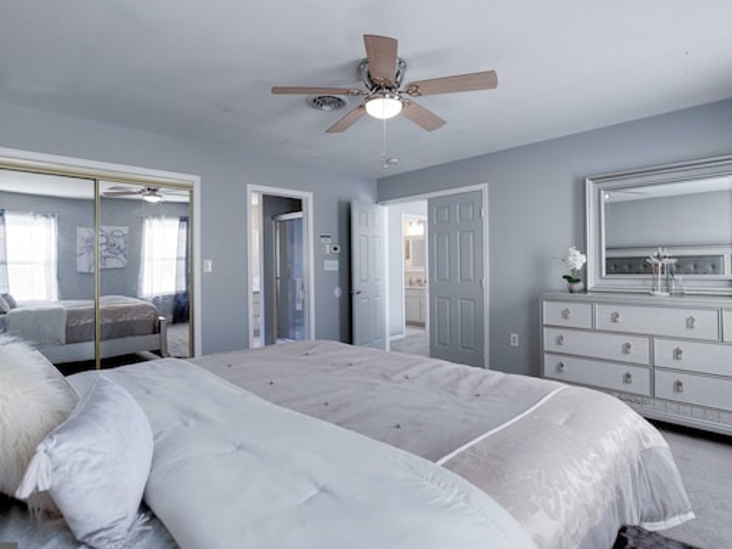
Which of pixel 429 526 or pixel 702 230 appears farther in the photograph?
pixel 702 230

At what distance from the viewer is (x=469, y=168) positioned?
4502 millimetres

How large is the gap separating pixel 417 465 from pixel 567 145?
370cm

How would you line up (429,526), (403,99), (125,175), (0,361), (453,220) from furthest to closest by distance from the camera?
(453,220) → (125,175) → (403,99) → (0,361) → (429,526)

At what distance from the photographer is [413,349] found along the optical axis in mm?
5972

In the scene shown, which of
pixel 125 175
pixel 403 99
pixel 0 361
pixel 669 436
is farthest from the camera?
pixel 125 175

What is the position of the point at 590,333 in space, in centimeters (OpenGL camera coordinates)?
(187, -49, -325)

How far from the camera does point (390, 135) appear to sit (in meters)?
3.71

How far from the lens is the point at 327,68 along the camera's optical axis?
2.44 metres

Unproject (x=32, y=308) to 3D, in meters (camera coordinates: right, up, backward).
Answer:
(-2.66, -0.27, -3.25)

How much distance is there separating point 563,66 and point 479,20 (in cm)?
80

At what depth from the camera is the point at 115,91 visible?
2.79 m

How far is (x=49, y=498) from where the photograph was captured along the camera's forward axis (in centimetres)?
92

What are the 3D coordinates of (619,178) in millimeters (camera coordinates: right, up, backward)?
(2225, 842, -3411)

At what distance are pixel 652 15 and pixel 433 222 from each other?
3.09 m

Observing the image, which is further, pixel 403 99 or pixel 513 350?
pixel 513 350

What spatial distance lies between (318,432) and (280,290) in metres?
4.94

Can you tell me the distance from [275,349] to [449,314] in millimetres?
2695

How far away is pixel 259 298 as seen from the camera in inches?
234

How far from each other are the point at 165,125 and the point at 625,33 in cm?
341

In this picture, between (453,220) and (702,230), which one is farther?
(453,220)

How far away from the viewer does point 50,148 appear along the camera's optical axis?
10.5ft

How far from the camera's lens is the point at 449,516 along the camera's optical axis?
80 cm
